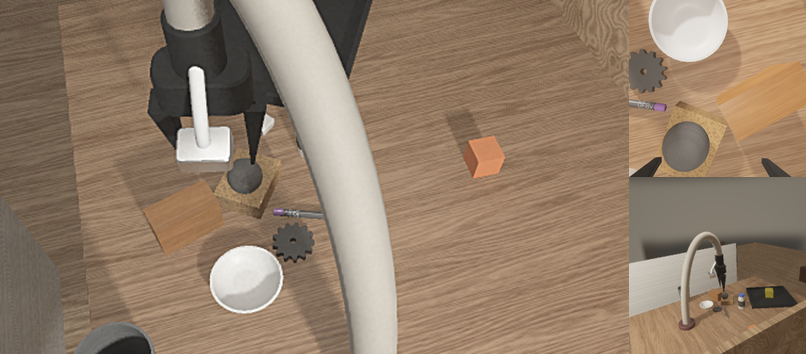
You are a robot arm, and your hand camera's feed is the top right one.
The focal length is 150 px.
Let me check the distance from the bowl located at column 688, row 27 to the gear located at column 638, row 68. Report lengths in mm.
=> approx. 78 mm
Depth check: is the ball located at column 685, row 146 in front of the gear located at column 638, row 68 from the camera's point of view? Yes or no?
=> yes
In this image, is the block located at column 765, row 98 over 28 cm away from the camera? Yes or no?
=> no
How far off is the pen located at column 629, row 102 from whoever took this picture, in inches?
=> approx. 7.1 in
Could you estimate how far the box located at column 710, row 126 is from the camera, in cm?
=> approx. 16.7 cm
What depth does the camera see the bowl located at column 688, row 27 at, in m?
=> approx. 0.179 m
